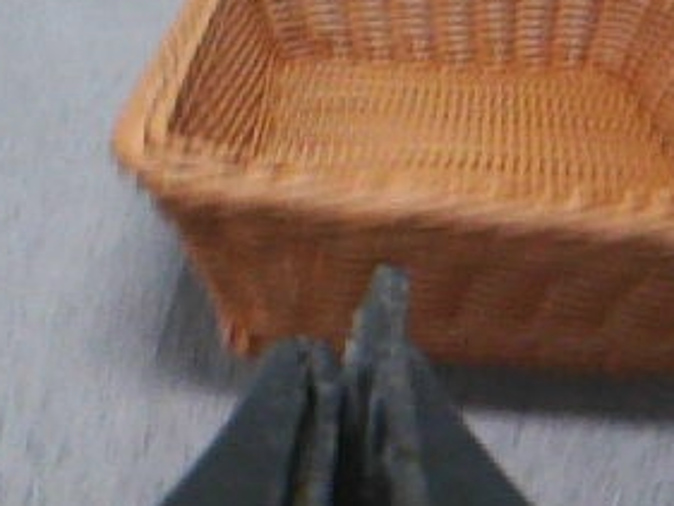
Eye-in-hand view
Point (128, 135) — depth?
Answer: 31.1cm
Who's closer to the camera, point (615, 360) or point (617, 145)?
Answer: point (615, 360)
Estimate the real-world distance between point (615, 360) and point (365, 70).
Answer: 27.3cm
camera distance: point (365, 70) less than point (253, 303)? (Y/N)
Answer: N
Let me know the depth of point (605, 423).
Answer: 32.7cm
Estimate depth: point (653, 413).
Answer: 33.3cm
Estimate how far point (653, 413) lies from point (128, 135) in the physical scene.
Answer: 16.4cm
